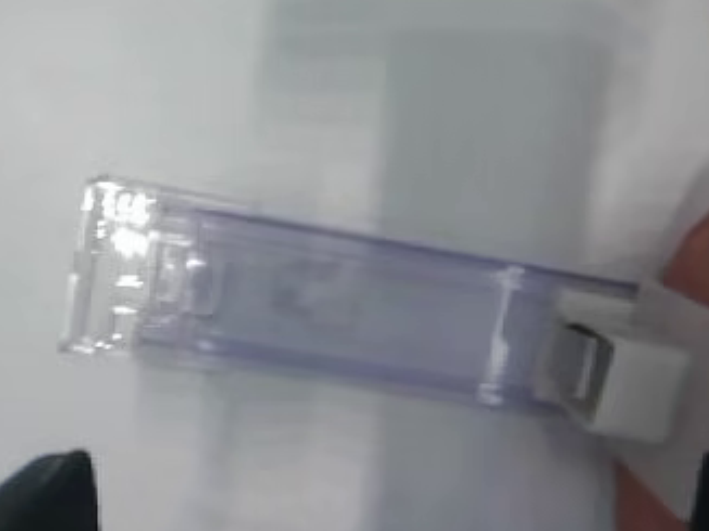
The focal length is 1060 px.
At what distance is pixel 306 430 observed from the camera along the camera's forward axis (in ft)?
0.814

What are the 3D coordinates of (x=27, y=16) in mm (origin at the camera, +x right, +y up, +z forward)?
(-69, 53, 227)

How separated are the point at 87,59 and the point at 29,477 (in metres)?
0.139

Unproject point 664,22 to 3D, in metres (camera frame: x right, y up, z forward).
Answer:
(0.070, 0.055, 0.238)

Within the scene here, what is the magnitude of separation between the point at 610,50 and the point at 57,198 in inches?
5.02

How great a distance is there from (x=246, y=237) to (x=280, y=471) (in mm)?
56

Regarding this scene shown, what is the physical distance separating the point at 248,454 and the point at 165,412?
0.021m

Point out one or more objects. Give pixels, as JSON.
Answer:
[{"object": "clear holder", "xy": [324, 300]}]

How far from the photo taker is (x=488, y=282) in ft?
0.803

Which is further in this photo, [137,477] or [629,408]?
[137,477]

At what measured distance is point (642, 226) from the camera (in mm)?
246

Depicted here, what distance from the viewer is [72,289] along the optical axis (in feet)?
0.781

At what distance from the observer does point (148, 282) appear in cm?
23.9

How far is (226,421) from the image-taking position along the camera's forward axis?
0.246m

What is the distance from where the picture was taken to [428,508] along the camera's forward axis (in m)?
0.253

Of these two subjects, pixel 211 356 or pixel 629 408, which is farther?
pixel 211 356

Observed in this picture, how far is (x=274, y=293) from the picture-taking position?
0.241 m

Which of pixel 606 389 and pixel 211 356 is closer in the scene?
pixel 606 389
